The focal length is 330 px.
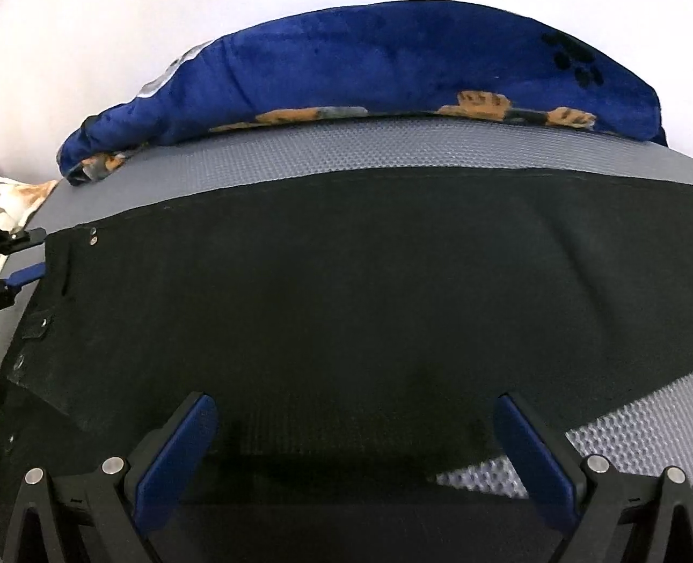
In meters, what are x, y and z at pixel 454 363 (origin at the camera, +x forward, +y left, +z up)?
(0.155, -0.054, -0.040)

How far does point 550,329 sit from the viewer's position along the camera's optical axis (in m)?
0.156

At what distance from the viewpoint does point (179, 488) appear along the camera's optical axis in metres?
0.075

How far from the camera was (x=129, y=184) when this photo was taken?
1.124 ft

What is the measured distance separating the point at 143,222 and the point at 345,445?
0.846 feet

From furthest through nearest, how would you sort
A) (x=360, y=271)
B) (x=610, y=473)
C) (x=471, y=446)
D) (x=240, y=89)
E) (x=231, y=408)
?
(x=240, y=89), (x=360, y=271), (x=231, y=408), (x=471, y=446), (x=610, y=473)

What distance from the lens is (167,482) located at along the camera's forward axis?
6.9 cm

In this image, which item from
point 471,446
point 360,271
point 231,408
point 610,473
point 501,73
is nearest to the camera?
point 610,473

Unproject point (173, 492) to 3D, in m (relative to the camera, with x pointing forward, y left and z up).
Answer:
(0.071, 0.050, -0.059)

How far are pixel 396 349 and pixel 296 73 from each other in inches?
10.49

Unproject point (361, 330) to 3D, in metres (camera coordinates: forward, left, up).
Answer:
(0.173, -0.008, -0.026)

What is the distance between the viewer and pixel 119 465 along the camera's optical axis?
0.062m

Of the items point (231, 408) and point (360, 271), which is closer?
point (231, 408)

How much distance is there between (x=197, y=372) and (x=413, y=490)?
0.432 ft

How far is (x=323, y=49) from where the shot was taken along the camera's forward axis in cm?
25.3

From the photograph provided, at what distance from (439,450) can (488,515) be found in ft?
0.133

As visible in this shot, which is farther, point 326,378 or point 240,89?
point 240,89

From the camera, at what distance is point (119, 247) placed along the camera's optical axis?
0.248 meters

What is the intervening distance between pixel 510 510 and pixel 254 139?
38.1 centimetres

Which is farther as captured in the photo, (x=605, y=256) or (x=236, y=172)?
(x=236, y=172)

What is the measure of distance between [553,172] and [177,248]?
0.310 meters

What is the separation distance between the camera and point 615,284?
0.535ft

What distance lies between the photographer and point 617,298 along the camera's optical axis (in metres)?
0.158
